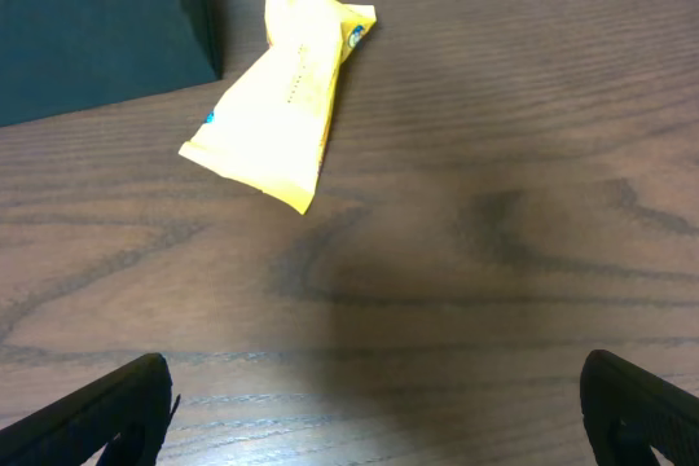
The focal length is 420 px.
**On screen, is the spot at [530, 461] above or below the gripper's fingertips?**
below

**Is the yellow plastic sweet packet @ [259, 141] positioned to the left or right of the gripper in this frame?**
left

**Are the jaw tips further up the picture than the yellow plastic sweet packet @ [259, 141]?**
no

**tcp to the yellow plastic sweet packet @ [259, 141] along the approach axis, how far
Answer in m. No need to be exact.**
0.13 m

